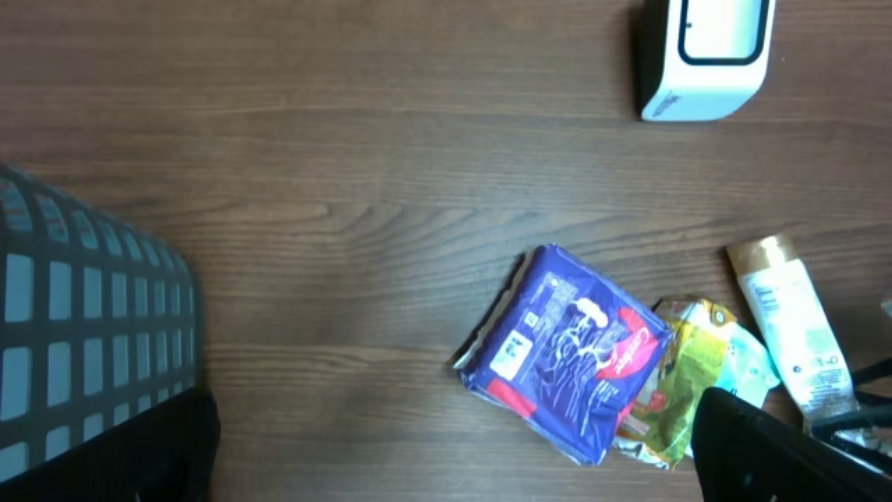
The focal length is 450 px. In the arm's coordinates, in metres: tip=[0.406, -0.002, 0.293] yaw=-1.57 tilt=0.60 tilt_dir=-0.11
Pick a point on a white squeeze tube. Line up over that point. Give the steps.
White squeeze tube: pixel (772, 274)
Going straight down, the gripper lands at: (421, 339)
Offset right in the image ≈ 0.292 m
Offset up in the image ≈ 0.057 m
Image right, in the arm's axes = (cos(yaw), sin(yaw)) = (cos(-1.57), sin(-1.57)) = (0.001, -1.000)
Image up, in the arm's axes = (-sin(yaw), cos(yaw)) = (1.000, 0.001)
Move = offset right × image right + offset up × image up = 0.292 × (0.001, -1.000) + 0.057 × (1.000, 0.001) = (0.057, -0.292) m
Target = tip + move = (0.406, -0.002) + (0.057, -0.292) = (0.463, -0.294) m
Length of the move = √(0.057² + (-0.292)²) = 0.298 m
Lined up before moving (within 0.02 m)? 0.298 ≥ 0.02, so no
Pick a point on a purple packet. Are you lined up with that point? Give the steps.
Purple packet: pixel (562, 356)
Going straight down, the gripper lands at: (421, 339)
Offset right in the image ≈ 0.105 m
Offset up in the image ≈ -0.009 m
Image right, in the arm's axes = (cos(yaw), sin(yaw)) = (cos(-1.57), sin(-1.57)) = (0.001, -1.000)
Image up, in the arm's axes = (-sin(yaw), cos(yaw)) = (1.000, 0.001)
Move = offset right × image right + offset up × image up = 0.105 × (0.001, -1.000) + (-0.009) × (1.000, 0.001) = (-0.009, -0.105) m
Target = tip + move = (0.406, -0.002) + (-0.009, -0.105) = (0.397, -0.107) m
Length of the move = √((-0.009)² + (-0.105)²) = 0.105 m
Lined up (within 0.02 m)? 0.105 ≥ 0.02, so no
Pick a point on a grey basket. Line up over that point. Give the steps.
Grey basket: pixel (101, 294)
Going straight down, the gripper lands at: (421, 339)
Offset right in the image ≈ -0.168 m
Offset up in the image ≈ 0.030 m
Image right, in the arm's axes = (cos(yaw), sin(yaw)) = (cos(-1.57), sin(-1.57)) = (0.001, -1.000)
Image up, in the arm's axes = (-sin(yaw), cos(yaw)) = (1.000, 0.001)
Move = offset right × image right + offset up × image up = -0.168 × (0.001, -1.000) + 0.030 × (1.000, 0.001) = (0.030, 0.168) m
Target = tip + move = (0.406, -0.002) + (0.030, 0.168) = (0.436, 0.166) m
Length of the move = √(0.030² + 0.168²) = 0.171 m
Lined up before moving (within 0.02 m)? 0.171 ≥ 0.02, so no
